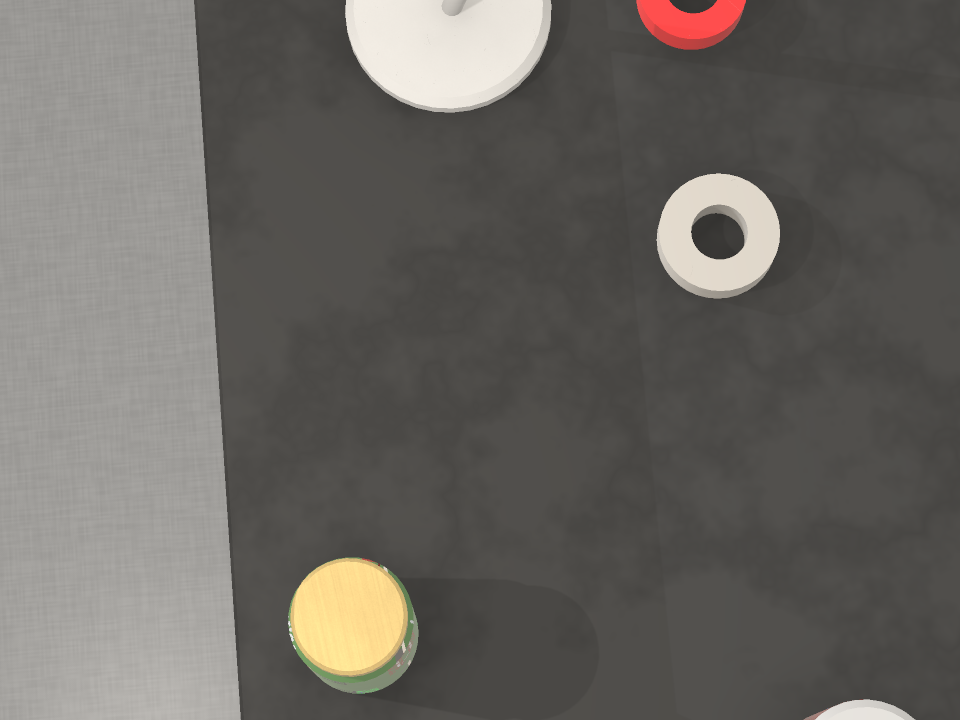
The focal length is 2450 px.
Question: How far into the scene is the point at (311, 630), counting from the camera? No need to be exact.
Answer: Around 1.2m

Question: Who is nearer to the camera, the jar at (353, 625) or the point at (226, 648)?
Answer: The jar at (353, 625)

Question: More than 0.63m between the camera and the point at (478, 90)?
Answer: Yes

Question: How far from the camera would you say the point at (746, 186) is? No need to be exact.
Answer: Around 1.4m

